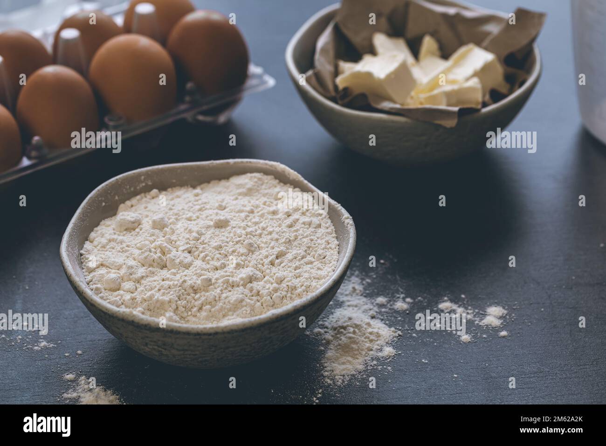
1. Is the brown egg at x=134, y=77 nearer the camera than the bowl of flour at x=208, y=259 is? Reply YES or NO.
NO
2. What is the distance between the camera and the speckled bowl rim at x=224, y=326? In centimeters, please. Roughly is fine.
About 45 cm.
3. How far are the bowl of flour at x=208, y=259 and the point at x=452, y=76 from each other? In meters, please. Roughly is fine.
0.20 m or so.
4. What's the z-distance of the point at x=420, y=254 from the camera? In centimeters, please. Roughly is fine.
Its depth is about 56 cm.
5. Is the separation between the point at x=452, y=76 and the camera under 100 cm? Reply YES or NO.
YES
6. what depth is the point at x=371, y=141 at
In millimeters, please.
Approximately 590 mm.
